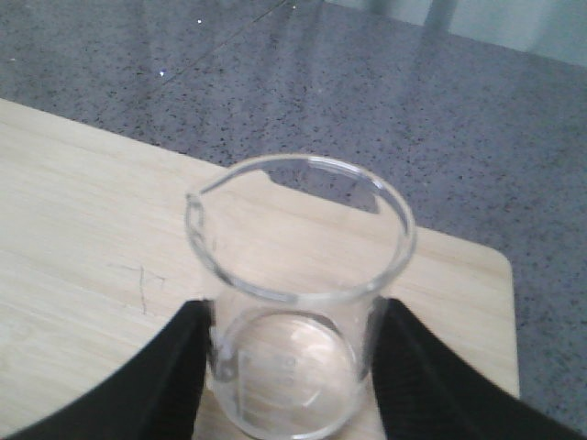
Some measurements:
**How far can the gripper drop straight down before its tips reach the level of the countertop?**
I'd estimate 4.2 cm.

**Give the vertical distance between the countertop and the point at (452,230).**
Its height is 0.0 cm.

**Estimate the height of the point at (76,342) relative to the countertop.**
It's 1.8 cm up.

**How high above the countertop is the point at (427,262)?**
Its height is 1.9 cm.

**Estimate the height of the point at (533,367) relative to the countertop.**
Its height is 0.0 cm.

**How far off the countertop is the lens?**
The camera is at 14.3 cm.

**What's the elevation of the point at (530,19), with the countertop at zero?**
Its height is 2.6 cm.

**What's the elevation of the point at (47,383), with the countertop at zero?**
Its height is 1.8 cm.

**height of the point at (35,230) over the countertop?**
It's 1.8 cm up.

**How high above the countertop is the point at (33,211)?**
It's 1.8 cm up.

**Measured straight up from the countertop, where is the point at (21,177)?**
It's 1.8 cm up.

